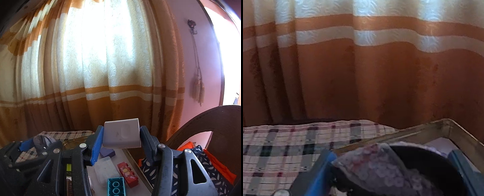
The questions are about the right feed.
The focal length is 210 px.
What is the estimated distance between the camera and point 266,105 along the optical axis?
0.642m

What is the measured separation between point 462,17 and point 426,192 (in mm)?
485

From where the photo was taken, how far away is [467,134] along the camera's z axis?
27.0 centimetres

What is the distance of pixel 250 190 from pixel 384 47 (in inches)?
15.75

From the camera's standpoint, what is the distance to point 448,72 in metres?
0.455

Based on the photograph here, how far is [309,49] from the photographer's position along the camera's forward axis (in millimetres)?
501

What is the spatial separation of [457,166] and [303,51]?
1.582 feet

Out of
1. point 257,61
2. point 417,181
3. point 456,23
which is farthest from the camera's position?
point 257,61

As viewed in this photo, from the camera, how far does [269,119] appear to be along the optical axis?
66.5 cm

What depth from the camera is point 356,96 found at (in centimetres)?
56.6

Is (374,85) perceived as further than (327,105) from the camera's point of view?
No

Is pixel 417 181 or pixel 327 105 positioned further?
pixel 327 105

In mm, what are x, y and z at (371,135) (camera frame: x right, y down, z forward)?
(13, 67, 371)

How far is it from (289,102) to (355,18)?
1.067ft

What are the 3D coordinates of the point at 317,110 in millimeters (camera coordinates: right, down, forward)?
(-131, 34, 578)

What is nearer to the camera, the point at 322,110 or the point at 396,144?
the point at 396,144

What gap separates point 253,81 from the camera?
1.921 ft

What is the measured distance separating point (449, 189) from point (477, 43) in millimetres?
457

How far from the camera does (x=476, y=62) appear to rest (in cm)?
44.9

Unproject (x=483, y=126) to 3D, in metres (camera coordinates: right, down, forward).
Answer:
(0.293, 0.070, 0.451)

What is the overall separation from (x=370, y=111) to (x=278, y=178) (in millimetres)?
293

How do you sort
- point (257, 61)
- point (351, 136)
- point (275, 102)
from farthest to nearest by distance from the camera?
point (275, 102), point (257, 61), point (351, 136)

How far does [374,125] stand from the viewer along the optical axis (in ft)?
1.314
